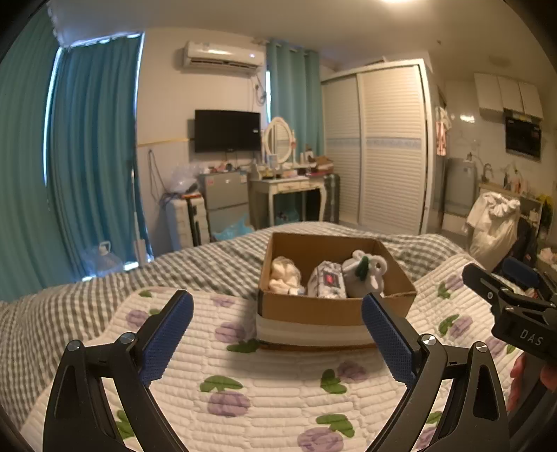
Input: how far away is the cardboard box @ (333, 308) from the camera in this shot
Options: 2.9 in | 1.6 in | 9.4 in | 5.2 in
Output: 9.4 in
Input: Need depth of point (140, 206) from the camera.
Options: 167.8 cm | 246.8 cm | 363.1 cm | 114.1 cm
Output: 167.8 cm
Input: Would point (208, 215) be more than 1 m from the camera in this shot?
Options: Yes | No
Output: Yes
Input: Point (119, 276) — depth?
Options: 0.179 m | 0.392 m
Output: 0.392 m
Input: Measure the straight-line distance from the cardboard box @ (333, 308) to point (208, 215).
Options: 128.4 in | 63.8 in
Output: 63.8 in
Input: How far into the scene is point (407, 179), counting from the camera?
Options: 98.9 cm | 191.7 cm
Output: 191.7 cm
